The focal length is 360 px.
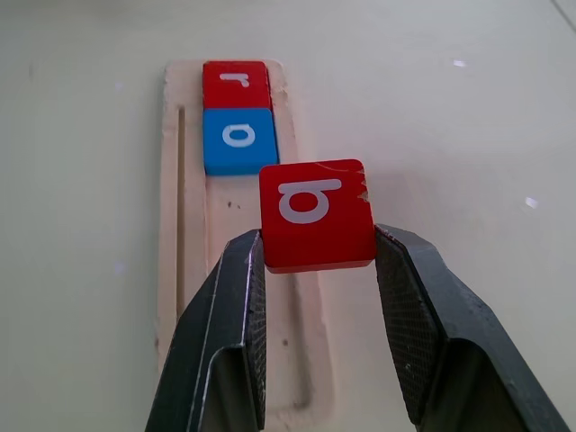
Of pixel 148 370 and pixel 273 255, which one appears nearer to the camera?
pixel 273 255

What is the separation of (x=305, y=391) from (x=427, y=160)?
12.0 cm

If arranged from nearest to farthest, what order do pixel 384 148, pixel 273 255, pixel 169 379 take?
pixel 169 379
pixel 273 255
pixel 384 148

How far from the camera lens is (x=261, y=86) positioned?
17.3 cm

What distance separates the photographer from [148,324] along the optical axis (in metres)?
0.131

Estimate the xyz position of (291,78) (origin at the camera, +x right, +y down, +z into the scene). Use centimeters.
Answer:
(0.4, -7.3, 18.9)

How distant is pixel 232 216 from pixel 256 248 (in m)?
0.065

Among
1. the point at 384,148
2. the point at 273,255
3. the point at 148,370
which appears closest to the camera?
the point at 273,255

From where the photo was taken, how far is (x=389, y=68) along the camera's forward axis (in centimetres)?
19.8

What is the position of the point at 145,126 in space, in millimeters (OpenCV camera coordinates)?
(-66, -43, 169)

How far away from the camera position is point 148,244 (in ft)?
0.471

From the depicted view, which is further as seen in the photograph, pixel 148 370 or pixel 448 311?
pixel 148 370

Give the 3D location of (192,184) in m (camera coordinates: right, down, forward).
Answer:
(-0.039, -0.013, 0.152)

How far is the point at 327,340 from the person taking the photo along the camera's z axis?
134 mm

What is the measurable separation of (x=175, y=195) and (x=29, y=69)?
0.355 feet

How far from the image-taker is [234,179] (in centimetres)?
15.7

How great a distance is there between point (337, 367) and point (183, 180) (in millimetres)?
98

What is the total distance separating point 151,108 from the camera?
0.174 meters

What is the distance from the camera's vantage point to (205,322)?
0.208ft

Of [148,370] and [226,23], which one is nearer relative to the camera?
[148,370]

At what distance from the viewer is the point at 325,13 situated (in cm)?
21.4

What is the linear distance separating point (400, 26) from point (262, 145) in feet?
0.419
